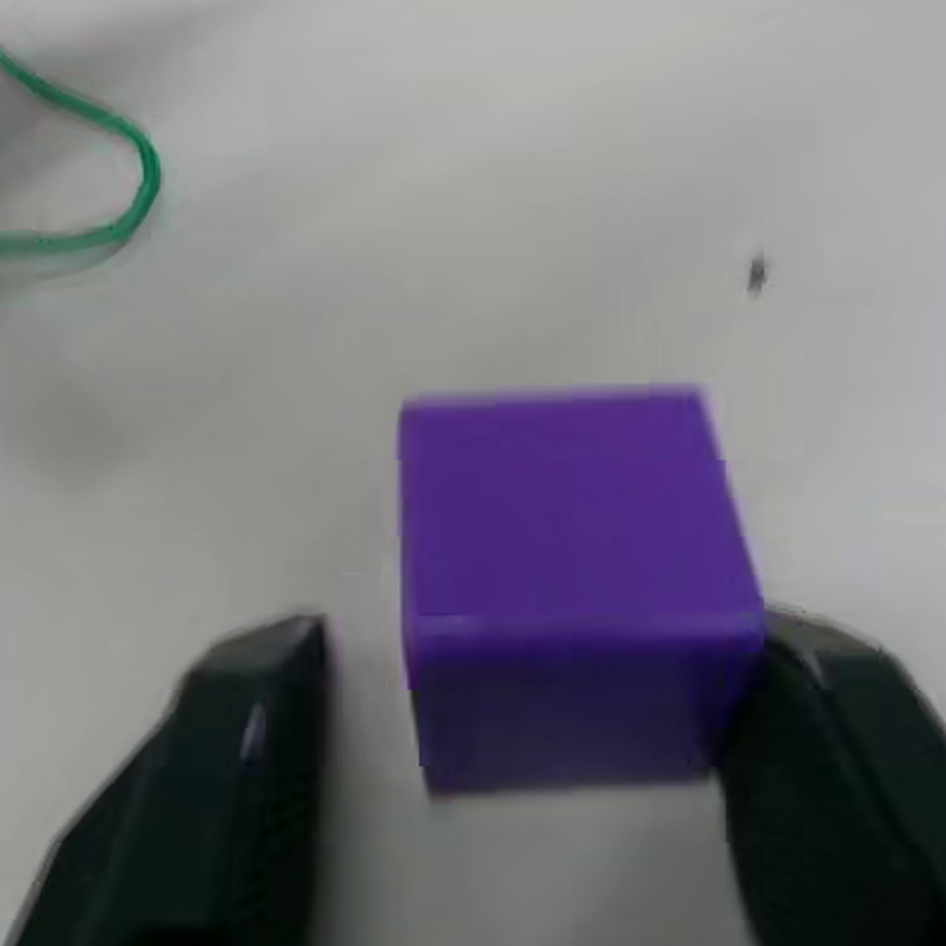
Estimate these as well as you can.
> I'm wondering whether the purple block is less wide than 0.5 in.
No.
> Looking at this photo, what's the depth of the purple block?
3.0 in.
